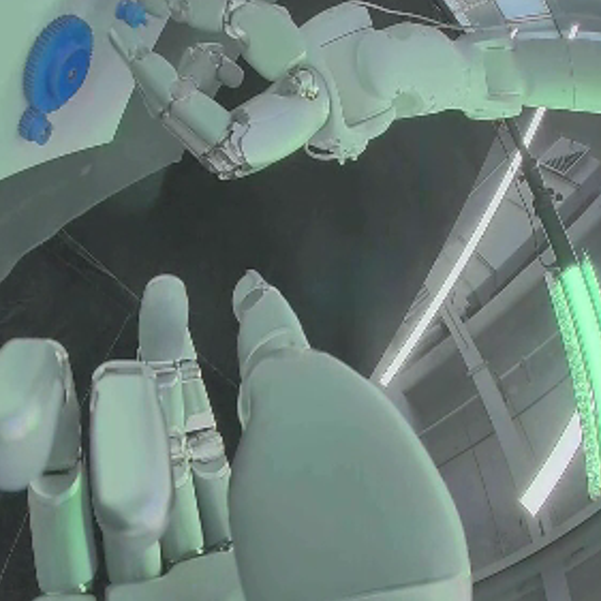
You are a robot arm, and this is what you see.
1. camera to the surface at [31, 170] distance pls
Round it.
It's about 0.19 m away.
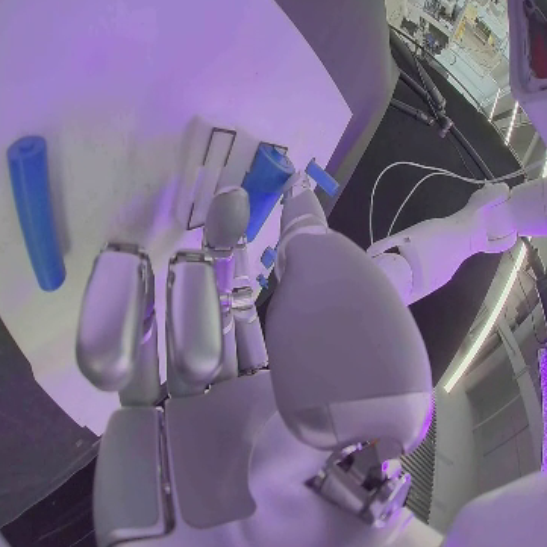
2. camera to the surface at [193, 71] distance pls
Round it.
It's about 0.07 m away.
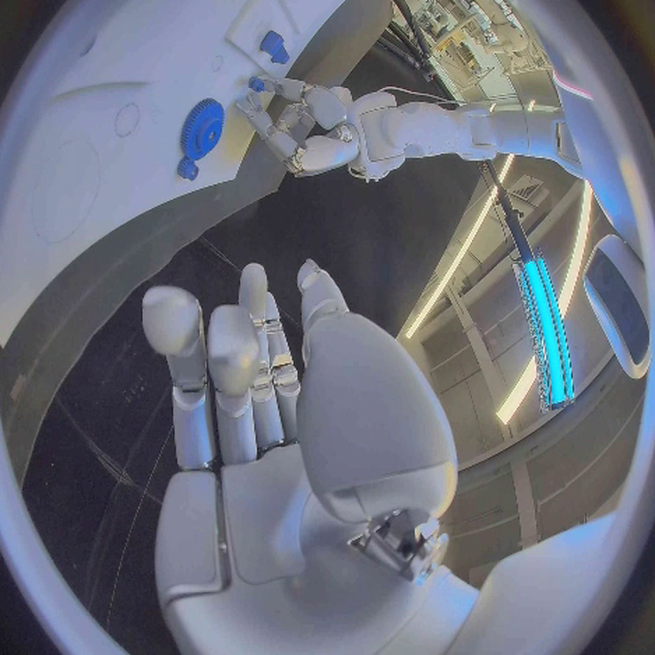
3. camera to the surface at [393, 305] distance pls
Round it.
It's about 1.13 m away.
